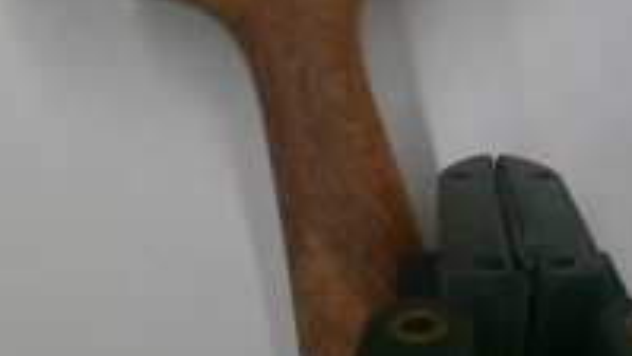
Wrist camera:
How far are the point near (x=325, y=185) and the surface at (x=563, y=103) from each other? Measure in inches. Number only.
2.2
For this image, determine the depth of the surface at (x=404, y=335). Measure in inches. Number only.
2.7
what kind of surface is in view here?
Plain white or light grey surface
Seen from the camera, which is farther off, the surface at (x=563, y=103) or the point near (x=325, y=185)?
surface at (x=563, y=103)
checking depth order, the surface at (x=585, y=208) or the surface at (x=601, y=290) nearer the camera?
surface at (x=601, y=290)
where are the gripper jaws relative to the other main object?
They are just to the right of the brown wood-like piece, near its lower part.
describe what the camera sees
A brown, wood-like object with a narrow middle lies on a pale surface, with dark gripper jaws at the lower right.
